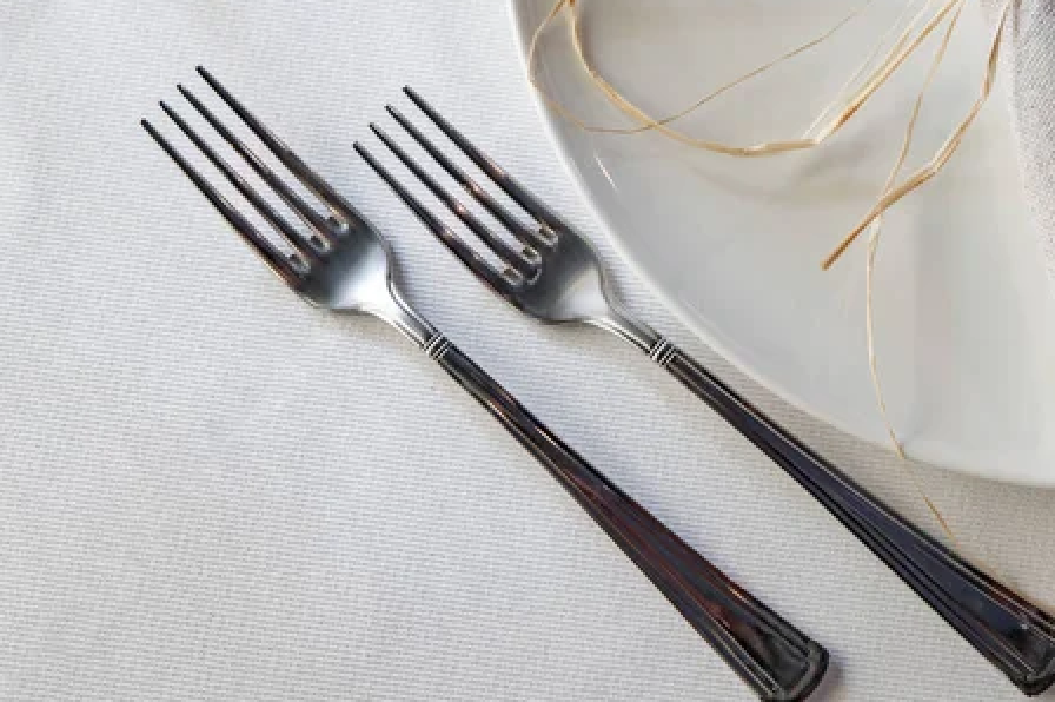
In the actual world, the fork tine near (441, 229) is how far from point (992, 130)? Use cm. Round it. Say it as you would aloud. -> twelve centimetres
what is distance between the salad fork near (587, 300) and the fork handle near (898, 545)
Use cm. Round it. Say it as you would aloud. -> eight centimetres
distance from point (662, 498) to point (910, 479)? Use cm. Round it. Say it as you would aloud. -> five centimetres
The fork tine near (441, 229) is how far from the camera? Use cm. Round it. Say it as you would aloud. -> forty-two centimetres
Depth estimate for the fork handle near (898, 545), please. Use cm. Round it. Say it as you would aloud. -> forty-one centimetres
